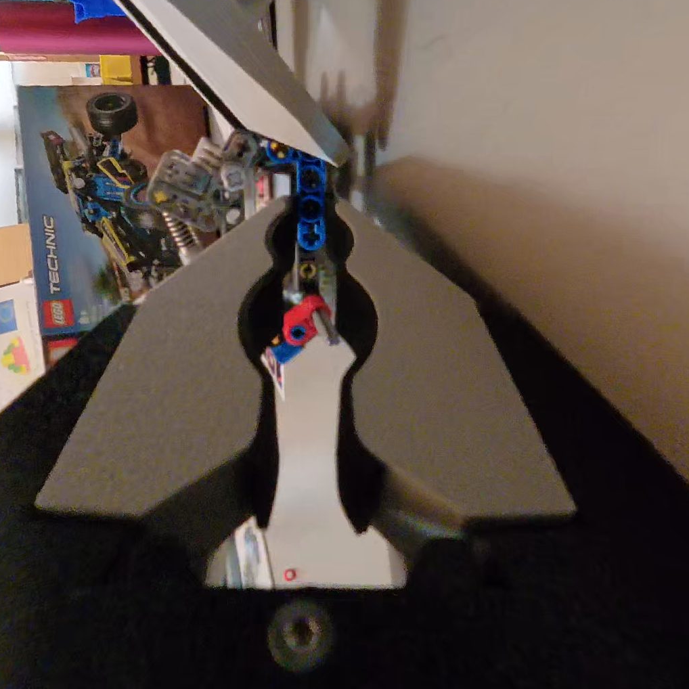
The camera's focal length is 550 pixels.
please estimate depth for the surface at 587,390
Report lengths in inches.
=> Depth: 3.4 in.
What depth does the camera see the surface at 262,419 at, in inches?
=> Looks like 3.0 in.
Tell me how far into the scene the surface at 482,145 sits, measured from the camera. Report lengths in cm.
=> I'd say 9.8 cm.
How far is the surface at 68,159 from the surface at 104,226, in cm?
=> About 5.7 cm.
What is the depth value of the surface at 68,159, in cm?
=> That's 38.4 cm.
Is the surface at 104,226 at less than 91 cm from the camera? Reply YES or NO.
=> YES
